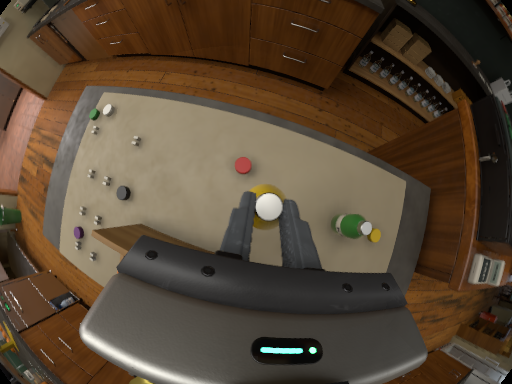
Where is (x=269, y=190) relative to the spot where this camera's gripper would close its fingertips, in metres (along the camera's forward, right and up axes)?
(0.008, 0.002, 0.013)

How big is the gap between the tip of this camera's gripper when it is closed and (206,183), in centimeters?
20.7

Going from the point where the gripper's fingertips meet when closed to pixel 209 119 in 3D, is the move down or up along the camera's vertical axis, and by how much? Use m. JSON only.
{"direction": "up", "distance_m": 0.154}

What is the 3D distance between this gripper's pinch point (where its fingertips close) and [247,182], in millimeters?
188

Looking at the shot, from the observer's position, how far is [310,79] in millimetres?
1117

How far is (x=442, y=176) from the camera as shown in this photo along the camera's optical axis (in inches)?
13.60

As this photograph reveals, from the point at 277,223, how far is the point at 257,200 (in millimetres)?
35

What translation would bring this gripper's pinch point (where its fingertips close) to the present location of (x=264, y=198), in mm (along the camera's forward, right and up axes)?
(-10, -3, 7)

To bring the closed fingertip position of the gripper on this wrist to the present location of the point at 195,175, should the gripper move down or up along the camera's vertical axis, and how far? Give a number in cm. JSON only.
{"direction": "up", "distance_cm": 4.2}

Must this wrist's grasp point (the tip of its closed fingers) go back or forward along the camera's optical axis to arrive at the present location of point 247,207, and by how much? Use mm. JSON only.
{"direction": "back", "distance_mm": 29}

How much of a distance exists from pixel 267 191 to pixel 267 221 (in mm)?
25

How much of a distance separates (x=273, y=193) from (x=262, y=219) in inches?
0.85

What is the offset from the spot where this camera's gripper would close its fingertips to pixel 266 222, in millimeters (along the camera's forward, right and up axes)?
(3, -1, -14)

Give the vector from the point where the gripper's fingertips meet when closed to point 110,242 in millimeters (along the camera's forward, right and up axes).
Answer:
(28, -192, -52)

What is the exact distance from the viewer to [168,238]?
300 mm

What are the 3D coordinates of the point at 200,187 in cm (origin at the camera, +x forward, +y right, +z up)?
(33.1, -10.1, 0.8)

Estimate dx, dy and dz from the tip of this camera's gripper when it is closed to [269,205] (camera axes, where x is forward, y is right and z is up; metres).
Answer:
(-0.010, 0.001, 0.001)

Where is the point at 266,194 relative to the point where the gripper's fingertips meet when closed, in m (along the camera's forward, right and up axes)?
(-0.009, -0.002, 0.010)

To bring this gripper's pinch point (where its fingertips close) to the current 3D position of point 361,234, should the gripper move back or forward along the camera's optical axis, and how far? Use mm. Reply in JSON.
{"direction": "forward", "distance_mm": 100}

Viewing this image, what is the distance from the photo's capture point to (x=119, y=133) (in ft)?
1.082
